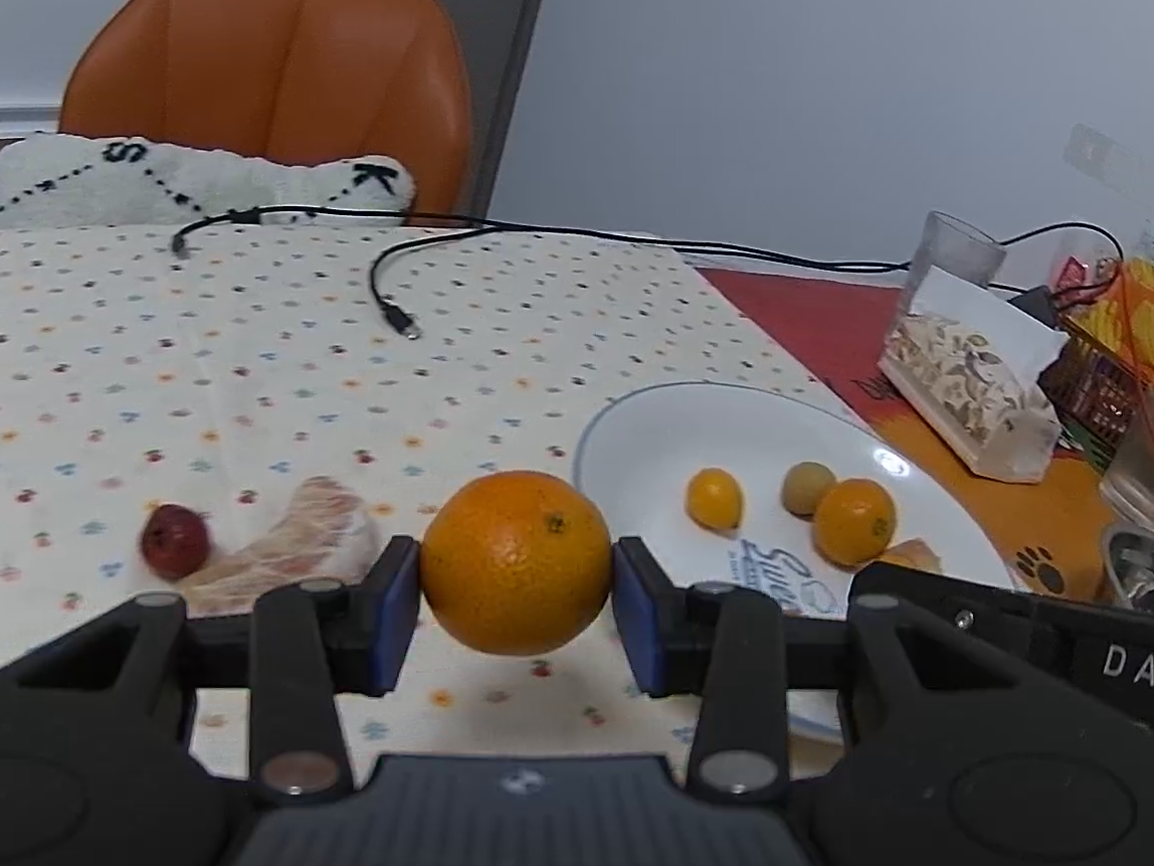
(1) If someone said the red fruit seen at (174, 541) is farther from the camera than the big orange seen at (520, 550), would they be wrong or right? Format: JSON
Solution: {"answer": "right"}
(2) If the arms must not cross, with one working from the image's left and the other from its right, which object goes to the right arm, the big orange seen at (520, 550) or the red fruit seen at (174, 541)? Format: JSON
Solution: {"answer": "the big orange"}
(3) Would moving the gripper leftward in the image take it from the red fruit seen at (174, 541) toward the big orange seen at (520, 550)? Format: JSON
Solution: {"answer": "no"}
